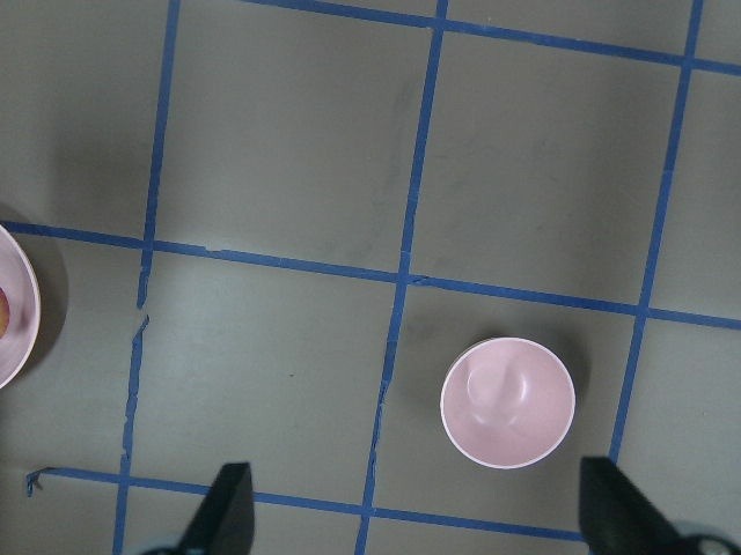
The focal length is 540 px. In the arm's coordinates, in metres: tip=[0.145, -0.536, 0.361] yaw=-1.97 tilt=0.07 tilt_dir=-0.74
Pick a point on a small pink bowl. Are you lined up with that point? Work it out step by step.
Small pink bowl: at (507, 399)
Going straight down, the gripper lands at: (380, 323)
Gap right in the picture ≈ 0.123 m
Gap up in the picture ≈ -0.078 m
Picture right, in the arm's axes = (cos(yaw), sin(yaw)) = (cos(-1.97), sin(-1.97)) = (-0.389, -0.921)
Picture up, in the arm's axes = (-sin(yaw), cos(yaw)) = (0.921, -0.389)
Move = gap right × picture right + gap up × picture up = 0.123 × (-0.389, -0.921) + (-0.078) × (0.921, -0.389) = (-0.120, -0.083) m
Target = tip + move = (0.145, -0.536) + (-0.120, -0.083) = (0.025, -0.619) m
Length of the move = √((-0.120)² + (-0.083)²) = 0.146 m
Lined up (within 0.02 m)? 0.146 ≥ 0.02, so no
